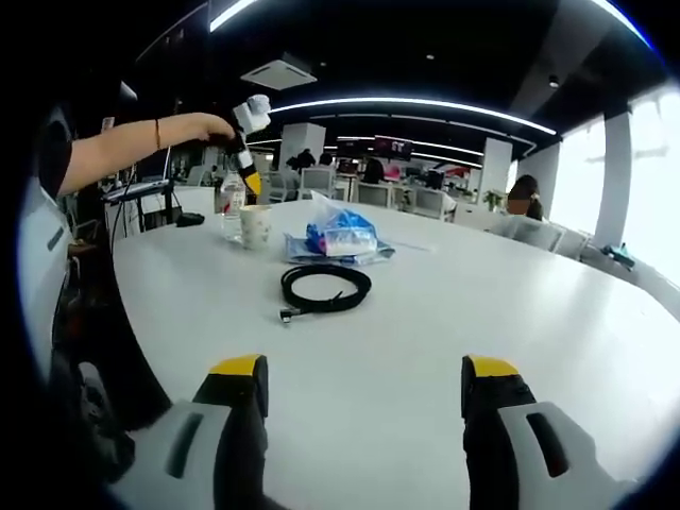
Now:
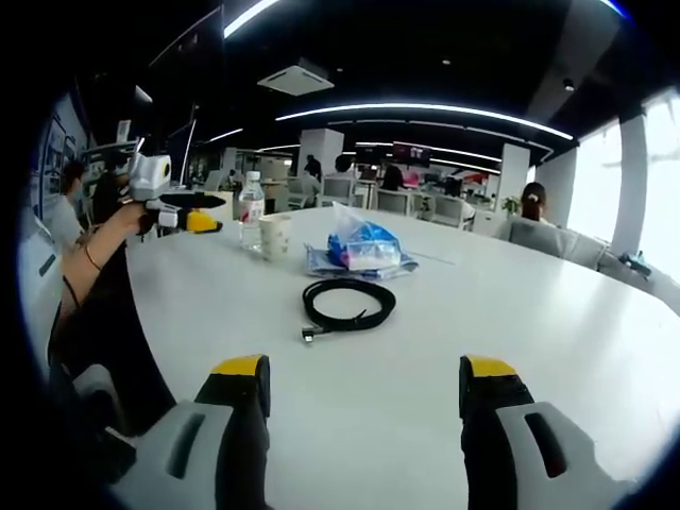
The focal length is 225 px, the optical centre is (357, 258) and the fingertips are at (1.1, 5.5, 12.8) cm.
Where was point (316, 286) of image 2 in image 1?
[294, 271]
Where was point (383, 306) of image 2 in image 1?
[359, 288]
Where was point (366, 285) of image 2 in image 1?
[343, 270]
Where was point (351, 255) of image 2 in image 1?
[328, 241]
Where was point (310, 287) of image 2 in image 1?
[289, 272]
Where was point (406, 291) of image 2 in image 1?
[383, 277]
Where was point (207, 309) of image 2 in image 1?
[190, 297]
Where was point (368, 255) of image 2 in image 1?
[345, 241]
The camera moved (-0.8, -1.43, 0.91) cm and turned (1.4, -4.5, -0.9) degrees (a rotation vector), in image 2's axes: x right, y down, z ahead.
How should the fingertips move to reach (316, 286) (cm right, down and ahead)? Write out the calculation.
Same point in image 1: (294, 271)
Lens distortion: too large to triangulate
Depth ~ 34.0 cm
Right of the camera = (x - centre x) * depth / focal length = (316 - 357) * 34.0 / 225 = -6.2 cm
Down from the camera = (y - centre y) * depth / focal length = (286 - 258) * 34.0 / 225 = 4.2 cm
From the fingertips = (right, down, depth) - fingertips = (-6.2, 4.2, 34.0) - (1.1, 5.5, 12.8) = (-7.3, -1.3, 21.2) cm
Between the fingers? no
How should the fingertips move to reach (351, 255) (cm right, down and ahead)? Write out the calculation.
Same point in image 1: (328, 241)
Lens distortion: small
With the camera's turn undone = (328, 241) rotated by (-1.4, 4.5, 0.9) degrees = (346, 246)
Shift in y = 246 - 255 = -9 px, too small to triangulate
Depth ~ 37.6 cm
Right of the camera = (x - centre x) * depth / focal length = (351 - 357) * 37.6 / 225 = -1.0 cm
Down from the camera = (y - centre y) * depth / focal length = (255 - 258) * 37.6 / 225 = -0.5 cm
From the fingertips = (right, down, depth) - fingertips = (-1.0, -0.5, 37.6) - (1.1, 5.5, 12.8) = (-2.1, -6.0, 24.8) cm
Between the fingers? no
